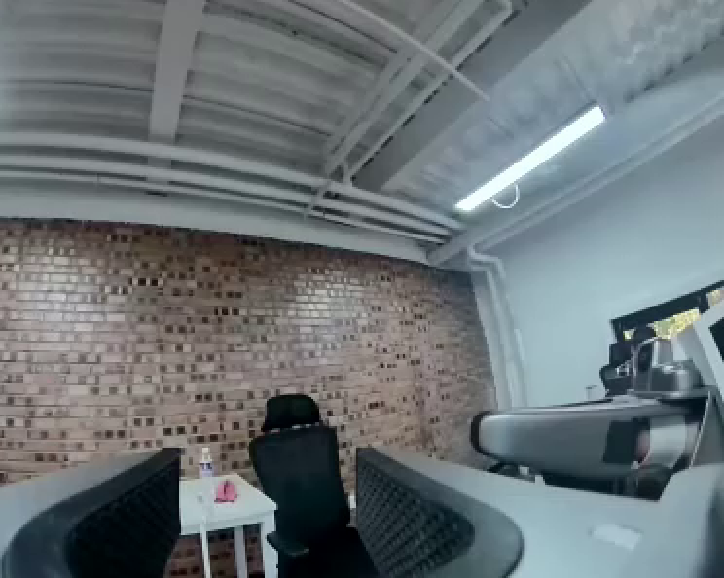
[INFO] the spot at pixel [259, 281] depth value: 189.7 centimeters
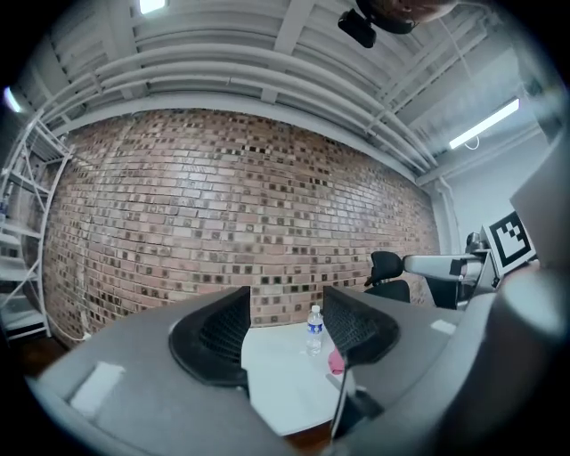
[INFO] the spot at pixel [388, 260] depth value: 62.4 centimeters
